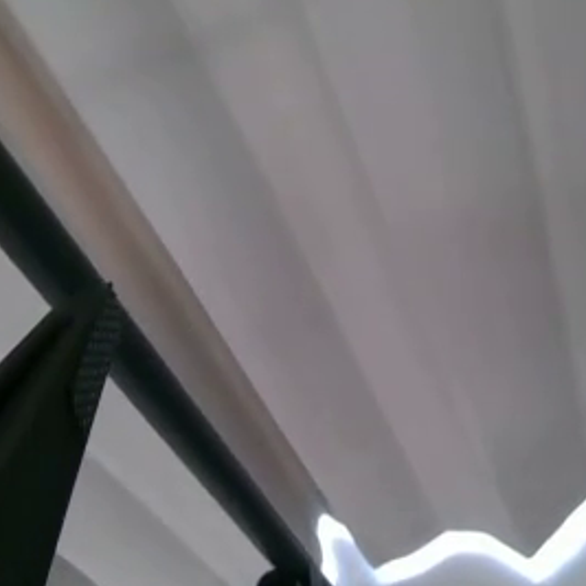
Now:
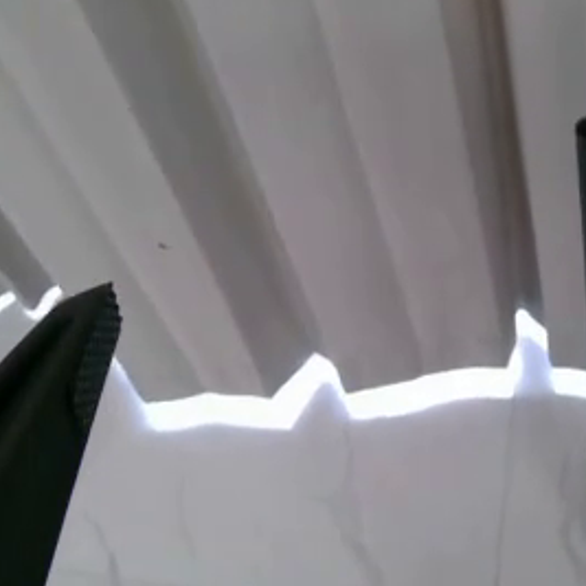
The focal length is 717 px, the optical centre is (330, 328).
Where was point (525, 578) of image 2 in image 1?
out of view
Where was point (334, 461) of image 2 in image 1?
out of view
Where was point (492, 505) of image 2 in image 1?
out of view
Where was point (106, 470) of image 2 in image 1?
out of view
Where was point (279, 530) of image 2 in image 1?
out of view
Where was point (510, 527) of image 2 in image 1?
out of view
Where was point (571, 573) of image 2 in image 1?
out of view
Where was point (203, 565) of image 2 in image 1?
out of view
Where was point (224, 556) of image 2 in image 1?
out of view
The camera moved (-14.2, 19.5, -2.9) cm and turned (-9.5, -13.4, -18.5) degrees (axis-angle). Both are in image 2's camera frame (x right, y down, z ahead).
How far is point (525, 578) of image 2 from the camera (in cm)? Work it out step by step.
Match in image 1: out of view, so can't triangulate
Depth by eye ≈ 96.8 cm
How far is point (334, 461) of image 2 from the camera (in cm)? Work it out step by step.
Match in image 1: out of view, so can't triangulate
Depth by eye ≈ 114.3 cm
